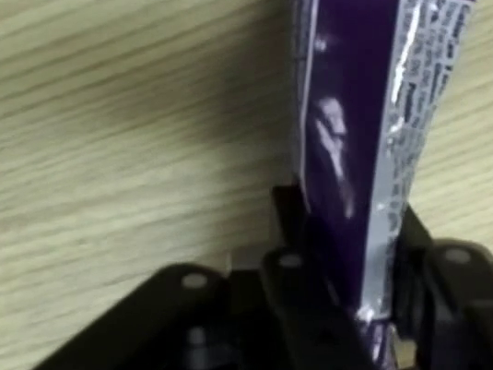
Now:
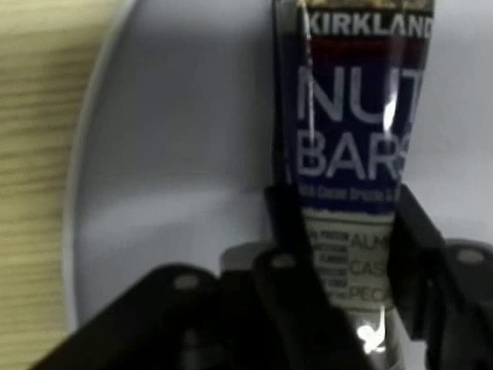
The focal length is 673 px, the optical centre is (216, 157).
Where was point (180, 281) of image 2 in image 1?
on the gripper
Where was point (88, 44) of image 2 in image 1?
out of view
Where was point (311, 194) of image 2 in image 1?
moved
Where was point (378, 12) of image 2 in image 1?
out of view
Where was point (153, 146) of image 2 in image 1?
out of view
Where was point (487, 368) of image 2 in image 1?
on the gripper
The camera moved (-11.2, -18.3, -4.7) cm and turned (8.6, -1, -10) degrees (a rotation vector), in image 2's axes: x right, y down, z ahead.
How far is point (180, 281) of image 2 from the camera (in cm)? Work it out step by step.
Same point in image 1: it moves with the camera, so can't triangulate
Depth by eye: about 12.1 cm
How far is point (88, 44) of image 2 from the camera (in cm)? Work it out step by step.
Same point in image 1: out of view, so can't triangulate
Depth by eye: about 16.3 cm
